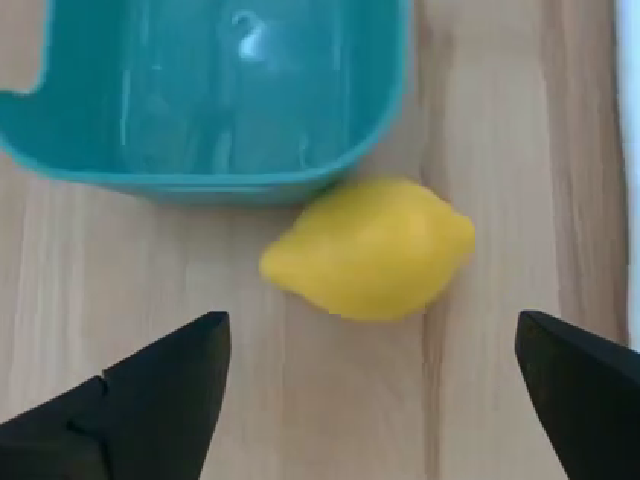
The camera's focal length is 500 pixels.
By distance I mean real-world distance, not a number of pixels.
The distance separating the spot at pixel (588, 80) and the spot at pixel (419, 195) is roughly 9.2 cm.
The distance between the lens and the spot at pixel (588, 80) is 17.5 cm.
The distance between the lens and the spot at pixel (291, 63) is 17.7 cm.
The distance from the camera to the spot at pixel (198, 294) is 16.7 cm.
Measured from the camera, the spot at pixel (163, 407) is 7.5 cm away.
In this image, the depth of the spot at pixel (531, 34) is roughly 17.8 cm.
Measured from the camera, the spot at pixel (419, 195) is 13.4 cm away.
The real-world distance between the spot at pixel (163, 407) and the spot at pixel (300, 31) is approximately 14.6 cm.
